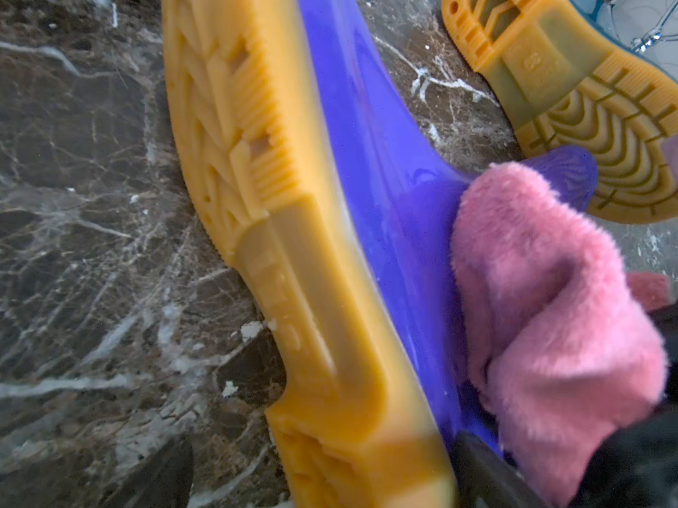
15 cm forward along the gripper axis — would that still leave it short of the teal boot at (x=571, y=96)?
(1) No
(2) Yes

2

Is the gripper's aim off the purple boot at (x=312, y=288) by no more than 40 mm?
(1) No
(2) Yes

1

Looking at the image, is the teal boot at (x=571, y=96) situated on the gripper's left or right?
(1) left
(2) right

2

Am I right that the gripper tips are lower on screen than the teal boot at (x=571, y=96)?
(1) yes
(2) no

1

